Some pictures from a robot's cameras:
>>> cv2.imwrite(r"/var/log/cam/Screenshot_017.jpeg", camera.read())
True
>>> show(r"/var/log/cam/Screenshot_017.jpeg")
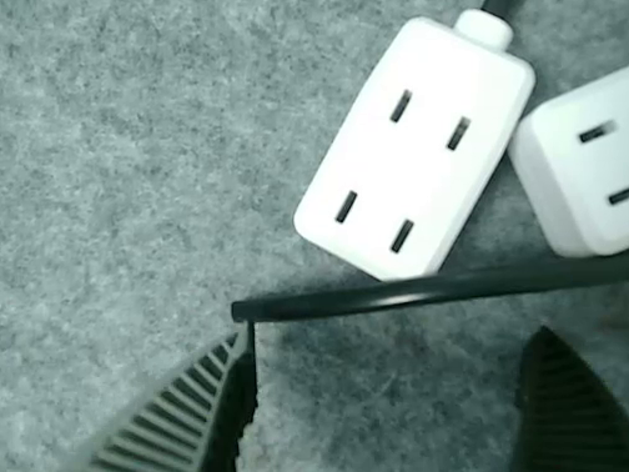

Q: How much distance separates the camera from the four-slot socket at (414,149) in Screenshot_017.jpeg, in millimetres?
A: 107 mm
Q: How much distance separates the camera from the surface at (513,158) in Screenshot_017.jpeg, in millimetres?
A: 115 mm
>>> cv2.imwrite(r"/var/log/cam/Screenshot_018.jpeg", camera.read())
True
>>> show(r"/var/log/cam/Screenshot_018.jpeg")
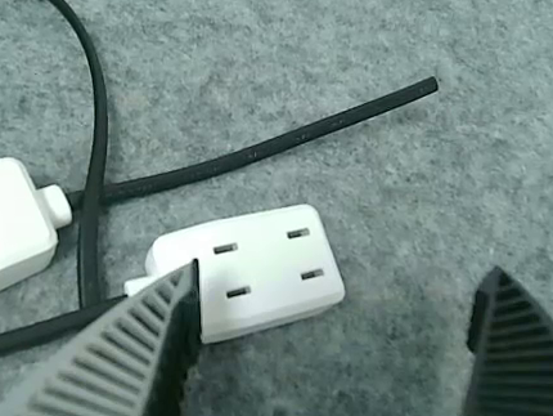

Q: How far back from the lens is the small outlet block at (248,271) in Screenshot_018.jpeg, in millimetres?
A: 155 mm
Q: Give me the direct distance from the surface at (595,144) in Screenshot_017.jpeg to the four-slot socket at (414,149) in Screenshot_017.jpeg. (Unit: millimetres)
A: 31 mm
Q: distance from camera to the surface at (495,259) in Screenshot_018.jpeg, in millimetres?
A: 209 mm
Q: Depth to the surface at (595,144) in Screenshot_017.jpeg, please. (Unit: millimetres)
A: 99 mm
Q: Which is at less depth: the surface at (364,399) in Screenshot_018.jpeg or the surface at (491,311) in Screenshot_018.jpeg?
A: the surface at (491,311) in Screenshot_018.jpeg
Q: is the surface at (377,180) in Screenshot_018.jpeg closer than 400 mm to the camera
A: yes
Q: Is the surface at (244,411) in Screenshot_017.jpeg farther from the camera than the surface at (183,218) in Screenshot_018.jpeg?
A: no
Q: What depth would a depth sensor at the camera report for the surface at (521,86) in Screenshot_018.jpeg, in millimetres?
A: 251 mm
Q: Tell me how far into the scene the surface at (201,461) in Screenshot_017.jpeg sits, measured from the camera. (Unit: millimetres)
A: 82 mm
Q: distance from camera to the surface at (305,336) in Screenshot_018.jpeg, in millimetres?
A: 174 mm
